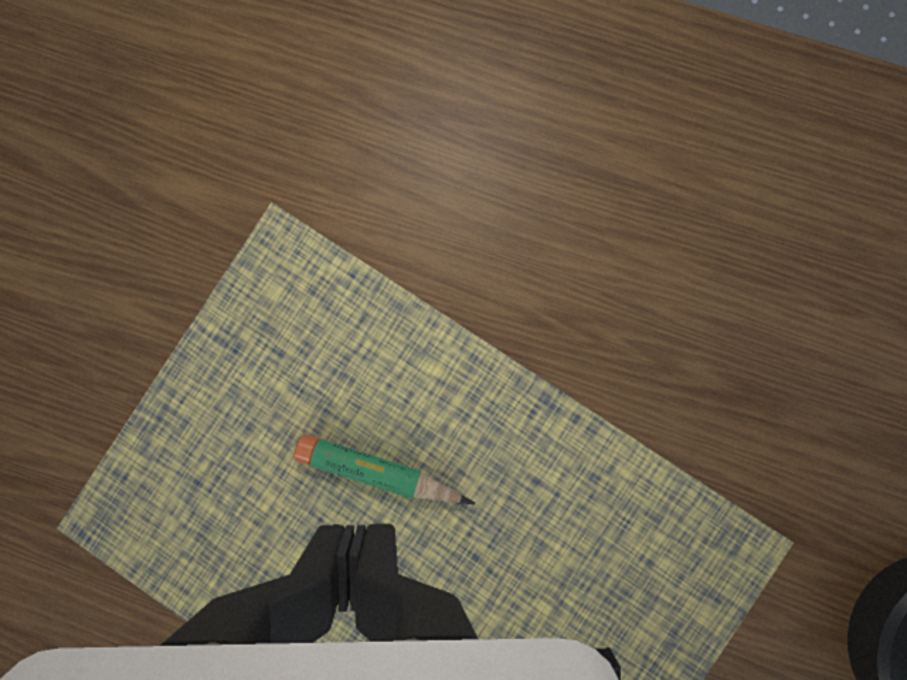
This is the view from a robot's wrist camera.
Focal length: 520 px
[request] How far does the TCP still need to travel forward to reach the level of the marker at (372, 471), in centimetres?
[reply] 10.5
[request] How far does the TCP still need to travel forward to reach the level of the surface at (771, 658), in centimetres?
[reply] 9.8
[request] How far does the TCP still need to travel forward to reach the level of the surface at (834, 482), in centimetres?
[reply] 10.5
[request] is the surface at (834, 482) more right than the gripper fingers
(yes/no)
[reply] Yes.
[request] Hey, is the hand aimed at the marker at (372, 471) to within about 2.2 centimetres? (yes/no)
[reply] Yes.
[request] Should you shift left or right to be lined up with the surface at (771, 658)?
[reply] right
